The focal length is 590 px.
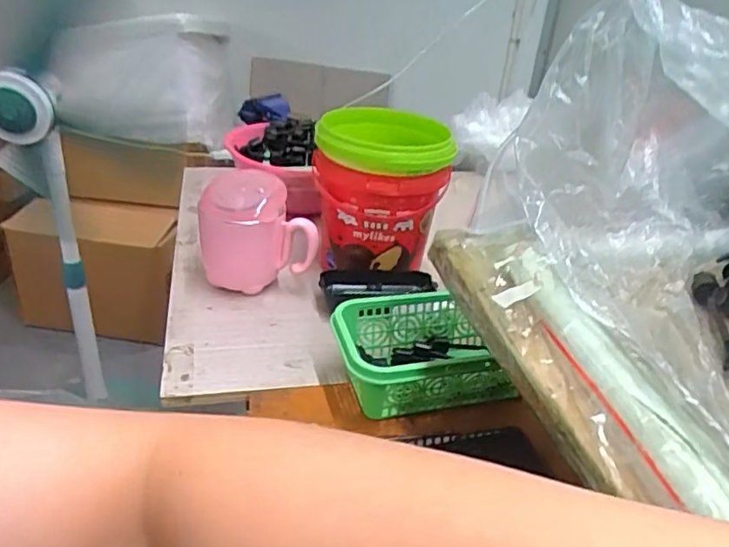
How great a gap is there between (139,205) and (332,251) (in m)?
1.156

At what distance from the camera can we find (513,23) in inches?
64.12

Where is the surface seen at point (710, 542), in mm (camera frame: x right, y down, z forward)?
(78, 61, 131)

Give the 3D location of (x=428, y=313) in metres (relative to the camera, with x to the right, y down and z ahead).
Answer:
(0.053, 0.033, 0.486)

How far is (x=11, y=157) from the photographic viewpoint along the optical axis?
1.827m

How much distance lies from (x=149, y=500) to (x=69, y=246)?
3.435 feet

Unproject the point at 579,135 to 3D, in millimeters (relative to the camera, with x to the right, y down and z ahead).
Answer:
(112, -72, 301)

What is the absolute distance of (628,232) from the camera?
1.118ft

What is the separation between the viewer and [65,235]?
1072 mm

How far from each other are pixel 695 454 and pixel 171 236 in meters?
1.395

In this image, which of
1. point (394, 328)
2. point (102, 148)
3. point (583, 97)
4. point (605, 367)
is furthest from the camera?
point (102, 148)

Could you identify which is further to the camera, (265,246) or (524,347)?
(265,246)

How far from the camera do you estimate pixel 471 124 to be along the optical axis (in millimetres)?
893

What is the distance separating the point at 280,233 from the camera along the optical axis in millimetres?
537

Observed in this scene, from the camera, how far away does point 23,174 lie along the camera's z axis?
189.8cm

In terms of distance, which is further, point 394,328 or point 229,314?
point 229,314

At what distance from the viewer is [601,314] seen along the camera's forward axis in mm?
273

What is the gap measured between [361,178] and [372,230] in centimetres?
5.3

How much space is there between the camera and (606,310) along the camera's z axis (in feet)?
0.914

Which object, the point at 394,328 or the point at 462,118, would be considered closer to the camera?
the point at 394,328

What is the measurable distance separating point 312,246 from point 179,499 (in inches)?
15.18

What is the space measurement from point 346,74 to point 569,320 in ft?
4.355

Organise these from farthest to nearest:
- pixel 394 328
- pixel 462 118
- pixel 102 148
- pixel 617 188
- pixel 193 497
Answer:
1. pixel 102 148
2. pixel 462 118
3. pixel 394 328
4. pixel 617 188
5. pixel 193 497
